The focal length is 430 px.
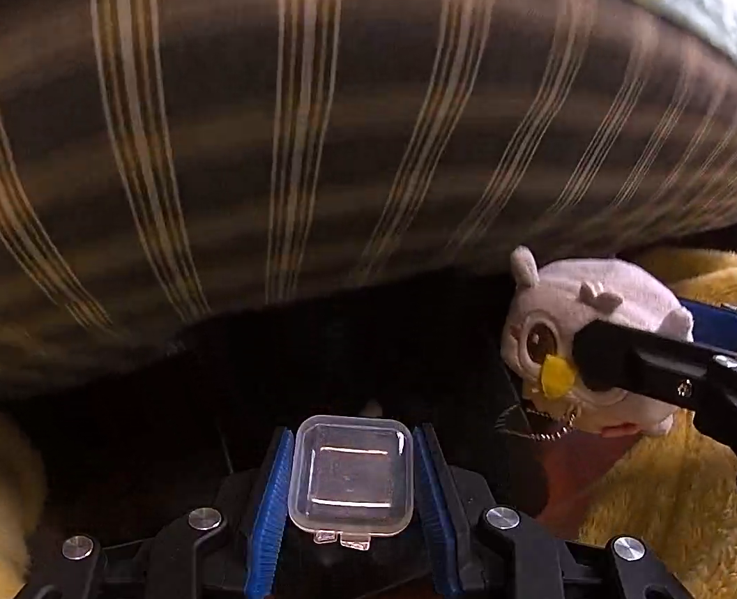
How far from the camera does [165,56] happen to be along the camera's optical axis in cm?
7.1

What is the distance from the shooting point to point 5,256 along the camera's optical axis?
8.9cm

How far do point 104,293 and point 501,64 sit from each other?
140mm

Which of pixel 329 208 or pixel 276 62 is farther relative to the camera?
pixel 329 208

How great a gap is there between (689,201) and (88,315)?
30.2cm

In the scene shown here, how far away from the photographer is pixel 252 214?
0.12 m

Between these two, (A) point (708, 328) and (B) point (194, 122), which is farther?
(A) point (708, 328)

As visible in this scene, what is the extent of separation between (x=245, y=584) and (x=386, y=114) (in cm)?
10.7

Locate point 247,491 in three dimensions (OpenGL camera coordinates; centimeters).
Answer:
(-2.7, -4.2, -8.6)

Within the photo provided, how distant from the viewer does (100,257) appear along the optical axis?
109 millimetres

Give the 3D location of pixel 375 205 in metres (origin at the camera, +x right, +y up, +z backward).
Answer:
(0.002, 0.029, -0.131)

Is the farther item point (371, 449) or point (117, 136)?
point (371, 449)

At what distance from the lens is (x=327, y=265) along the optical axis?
15.5 centimetres

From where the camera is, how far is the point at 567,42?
0.10 m

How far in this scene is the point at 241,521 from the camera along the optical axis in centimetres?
7.3

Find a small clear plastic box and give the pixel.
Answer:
(351, 483)

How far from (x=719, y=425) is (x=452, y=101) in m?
0.10

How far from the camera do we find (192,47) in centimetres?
7.1
